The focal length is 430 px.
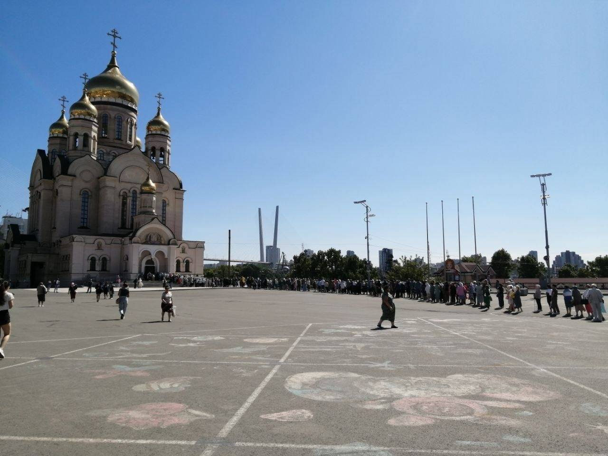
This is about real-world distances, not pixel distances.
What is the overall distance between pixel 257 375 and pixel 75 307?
785 inches

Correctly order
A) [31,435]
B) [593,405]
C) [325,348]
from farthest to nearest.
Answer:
[325,348], [593,405], [31,435]

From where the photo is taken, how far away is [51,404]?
5.91 metres

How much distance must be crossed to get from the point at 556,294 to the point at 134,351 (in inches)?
776

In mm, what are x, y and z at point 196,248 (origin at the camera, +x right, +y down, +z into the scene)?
(-15119, 2917, 60344)

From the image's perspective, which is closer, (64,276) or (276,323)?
(276,323)

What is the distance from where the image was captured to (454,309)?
2431 centimetres

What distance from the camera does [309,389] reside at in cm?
665

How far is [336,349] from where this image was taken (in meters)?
10.3

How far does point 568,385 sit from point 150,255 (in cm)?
5278

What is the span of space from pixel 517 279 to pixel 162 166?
54.3 m

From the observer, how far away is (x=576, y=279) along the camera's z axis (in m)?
51.2

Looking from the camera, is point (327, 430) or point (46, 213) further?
point (46, 213)

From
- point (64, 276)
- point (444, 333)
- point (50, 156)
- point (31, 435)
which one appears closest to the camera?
point (31, 435)

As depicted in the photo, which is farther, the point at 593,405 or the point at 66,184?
the point at 66,184

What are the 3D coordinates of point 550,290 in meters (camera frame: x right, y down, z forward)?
(13.06, 3.31, 22.67)

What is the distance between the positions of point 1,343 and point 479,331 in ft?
43.1

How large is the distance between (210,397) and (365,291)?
35.9 m

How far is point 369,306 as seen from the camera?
25.4 meters

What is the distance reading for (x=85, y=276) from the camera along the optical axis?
51.7 metres

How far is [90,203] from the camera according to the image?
58438mm

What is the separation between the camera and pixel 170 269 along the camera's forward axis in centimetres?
5484

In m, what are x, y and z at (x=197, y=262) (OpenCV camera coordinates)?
(-14.99, 4.93, 60.34)
